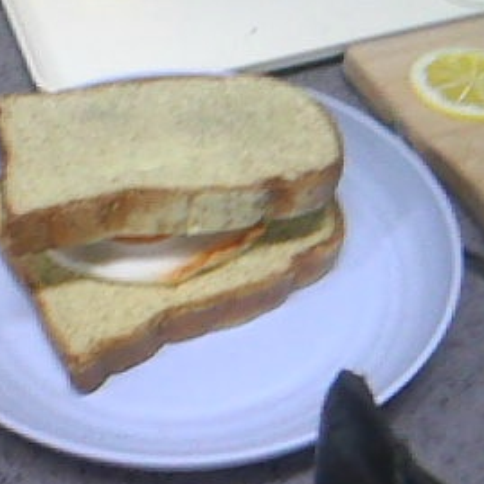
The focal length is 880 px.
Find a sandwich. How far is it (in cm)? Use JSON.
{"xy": [157, 211], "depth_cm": 33.5}
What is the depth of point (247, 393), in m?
0.339
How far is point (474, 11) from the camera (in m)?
0.503
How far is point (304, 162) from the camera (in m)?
0.349
